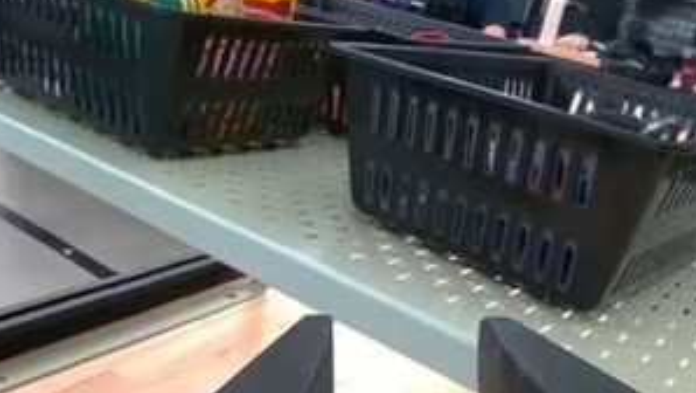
Q1. Now find how far the surface at <43, 267> is from the surface at <89, 321>.
A1. Roughly 82.1 in.

Q2. At what distance from the camera does the surface at <442, 200> appear?
A2. Roughly 8.7 in.

Q3. Compute the depth of the surface at <321, 305> in camera coordinates.
A3. Roughly 8.1 in.

Q4. Identify the one closer to the camera: the surface at <370, 78> or the surface at <43, 267>.
A4. The surface at <370, 78>.

Q5. Depth reading at the surface at <89, 321>?
A5. Roughly 17.2 in.

Q6. If you stretched a string from the surface at <176, 223> straight to the surface at <321, 305>, how long would it be?
A6. Roughly 2.4 in.

Q7. Is the surface at <176, 223> at less than 16 in from the camera?
A7. Yes.

